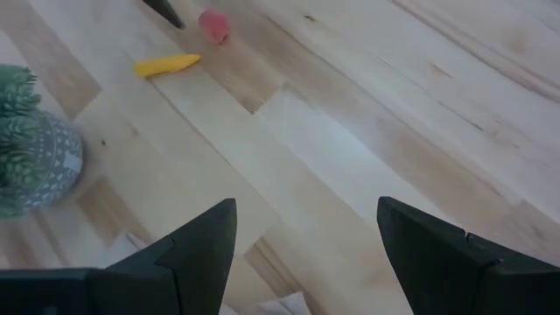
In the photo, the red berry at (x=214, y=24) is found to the left of the gripper.
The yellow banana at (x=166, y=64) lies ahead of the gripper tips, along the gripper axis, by 19.2 centimetres.
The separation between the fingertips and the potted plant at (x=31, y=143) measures 22.7 centimetres.
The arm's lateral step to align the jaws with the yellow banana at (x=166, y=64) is 12.2 centimetres to the left.
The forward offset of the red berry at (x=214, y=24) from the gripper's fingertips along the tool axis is 18.9 centimetres.
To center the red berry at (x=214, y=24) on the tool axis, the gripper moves 7.2 centimetres to the left and 8.0 centimetres up.
